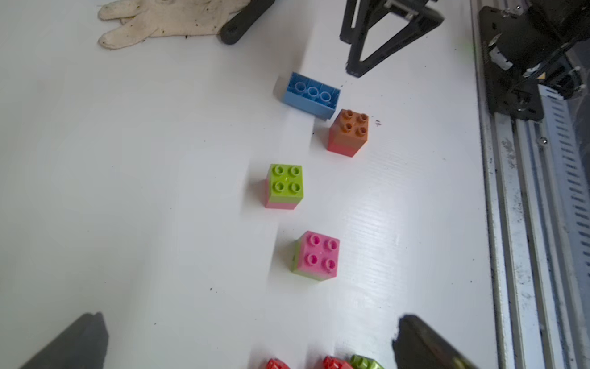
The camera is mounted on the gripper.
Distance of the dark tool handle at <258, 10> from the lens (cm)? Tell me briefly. Maybe 39.8 centimeters.
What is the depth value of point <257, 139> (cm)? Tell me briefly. 34.5 centimeters, roughly.
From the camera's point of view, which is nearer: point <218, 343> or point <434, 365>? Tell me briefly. Closer: point <434, 365>
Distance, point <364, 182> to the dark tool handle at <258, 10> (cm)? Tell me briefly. The distance is about 26.1 centimeters.
